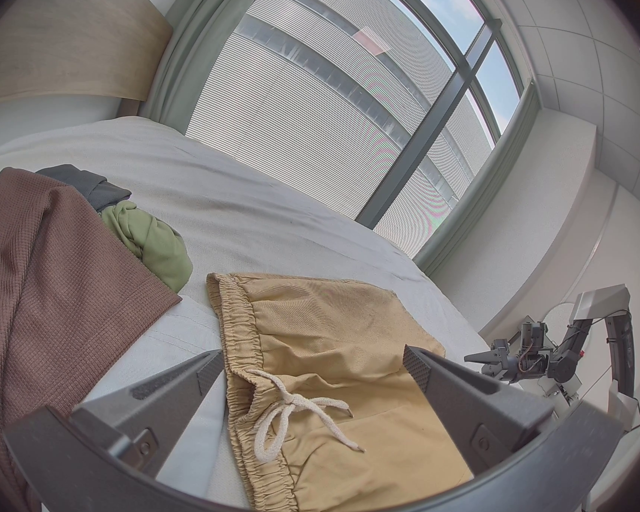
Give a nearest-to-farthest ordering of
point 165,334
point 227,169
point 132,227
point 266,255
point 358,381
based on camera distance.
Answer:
point 165,334 → point 132,227 → point 358,381 → point 266,255 → point 227,169

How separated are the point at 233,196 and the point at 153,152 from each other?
0.282 metres

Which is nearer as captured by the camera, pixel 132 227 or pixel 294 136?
pixel 132 227

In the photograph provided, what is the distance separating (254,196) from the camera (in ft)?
1.786

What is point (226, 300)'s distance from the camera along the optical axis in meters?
0.171

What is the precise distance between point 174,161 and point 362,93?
1.155 m

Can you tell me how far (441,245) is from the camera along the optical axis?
5.582 feet

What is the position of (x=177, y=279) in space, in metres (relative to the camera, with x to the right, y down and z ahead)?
(-0.141, 0.024, 0.164)

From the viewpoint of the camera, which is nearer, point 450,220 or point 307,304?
point 307,304

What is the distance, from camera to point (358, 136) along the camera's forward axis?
1.145 metres

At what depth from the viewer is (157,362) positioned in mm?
94

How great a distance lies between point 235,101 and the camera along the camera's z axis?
0.799m

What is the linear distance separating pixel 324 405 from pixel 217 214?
35.1 cm

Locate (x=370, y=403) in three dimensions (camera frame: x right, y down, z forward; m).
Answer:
(0.062, 0.179, 0.198)

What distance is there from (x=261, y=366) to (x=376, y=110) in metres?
1.460

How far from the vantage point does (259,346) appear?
0.153 metres

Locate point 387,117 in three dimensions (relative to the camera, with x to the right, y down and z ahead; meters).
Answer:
(0.475, -0.946, 1.125)

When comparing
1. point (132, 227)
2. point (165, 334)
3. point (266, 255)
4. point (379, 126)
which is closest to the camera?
point (165, 334)

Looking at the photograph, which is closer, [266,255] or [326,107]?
[266,255]

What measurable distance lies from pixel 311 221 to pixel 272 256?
13.64 inches

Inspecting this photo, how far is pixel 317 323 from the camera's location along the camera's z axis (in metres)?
0.198

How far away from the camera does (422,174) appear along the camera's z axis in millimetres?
1372

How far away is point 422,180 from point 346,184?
0.646 meters
